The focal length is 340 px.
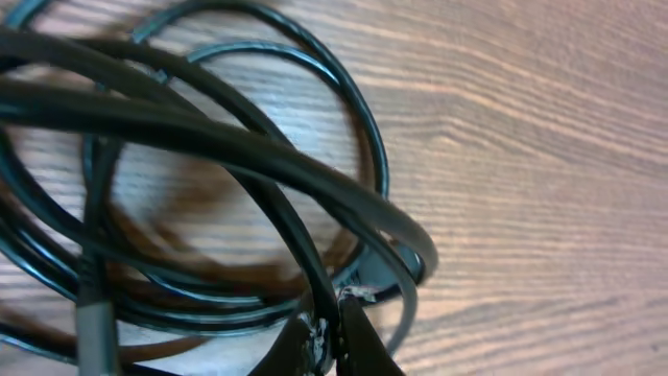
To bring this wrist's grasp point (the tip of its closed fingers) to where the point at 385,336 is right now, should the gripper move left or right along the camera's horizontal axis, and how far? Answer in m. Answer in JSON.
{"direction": "right", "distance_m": 0.025}

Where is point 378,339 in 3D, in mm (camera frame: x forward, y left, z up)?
(66, -8, -30)

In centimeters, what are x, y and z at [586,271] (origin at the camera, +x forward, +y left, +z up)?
(20.7, -15.5, -5.1)

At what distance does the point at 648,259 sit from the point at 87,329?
0.310 metres

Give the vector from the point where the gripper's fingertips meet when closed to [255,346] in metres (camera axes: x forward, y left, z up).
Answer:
(0.047, 0.033, -0.033)

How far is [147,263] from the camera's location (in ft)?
0.385

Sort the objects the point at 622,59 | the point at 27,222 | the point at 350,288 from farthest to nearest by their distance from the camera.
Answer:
the point at 622,59
the point at 350,288
the point at 27,222

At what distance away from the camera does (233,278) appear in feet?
0.446

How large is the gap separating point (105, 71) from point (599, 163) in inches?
9.72

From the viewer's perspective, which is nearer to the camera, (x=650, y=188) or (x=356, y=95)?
(x=356, y=95)

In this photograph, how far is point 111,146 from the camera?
4.49 inches

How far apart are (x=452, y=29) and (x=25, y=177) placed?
7.07 inches

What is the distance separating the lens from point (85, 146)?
113 mm

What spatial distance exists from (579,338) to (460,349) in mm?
92

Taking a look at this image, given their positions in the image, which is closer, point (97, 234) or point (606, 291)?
point (97, 234)

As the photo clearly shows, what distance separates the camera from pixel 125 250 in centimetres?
11.5

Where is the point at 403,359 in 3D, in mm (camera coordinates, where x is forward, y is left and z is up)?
(168, -34, -85)

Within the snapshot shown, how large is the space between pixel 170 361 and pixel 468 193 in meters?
0.153

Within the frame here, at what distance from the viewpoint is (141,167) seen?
0.400 feet

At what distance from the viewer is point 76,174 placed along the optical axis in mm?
116

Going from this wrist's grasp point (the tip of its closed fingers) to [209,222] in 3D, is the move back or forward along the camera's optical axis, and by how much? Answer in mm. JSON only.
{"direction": "forward", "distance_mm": 36}

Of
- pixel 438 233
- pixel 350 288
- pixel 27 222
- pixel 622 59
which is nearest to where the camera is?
pixel 27 222

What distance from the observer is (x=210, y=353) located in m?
0.136

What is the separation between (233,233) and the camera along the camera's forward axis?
0.444ft

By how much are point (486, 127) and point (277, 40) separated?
4.38 inches

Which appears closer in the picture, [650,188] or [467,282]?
[467,282]

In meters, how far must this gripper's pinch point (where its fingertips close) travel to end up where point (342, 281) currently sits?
0.047
